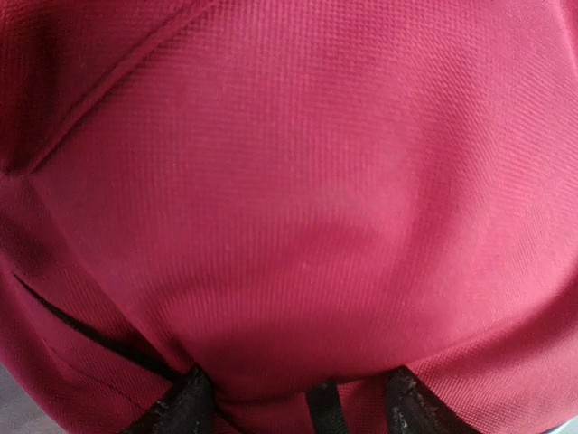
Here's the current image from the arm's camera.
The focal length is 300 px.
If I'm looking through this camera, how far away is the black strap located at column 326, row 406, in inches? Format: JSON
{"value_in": 3.5}

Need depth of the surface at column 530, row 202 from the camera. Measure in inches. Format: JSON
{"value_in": 3.1}

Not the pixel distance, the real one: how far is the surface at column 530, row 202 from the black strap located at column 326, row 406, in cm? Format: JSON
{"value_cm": 9.5}

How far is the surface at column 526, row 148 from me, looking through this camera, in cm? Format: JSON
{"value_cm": 7.1}

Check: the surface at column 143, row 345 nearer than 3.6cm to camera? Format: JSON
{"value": false}

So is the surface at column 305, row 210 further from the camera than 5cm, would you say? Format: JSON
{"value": true}

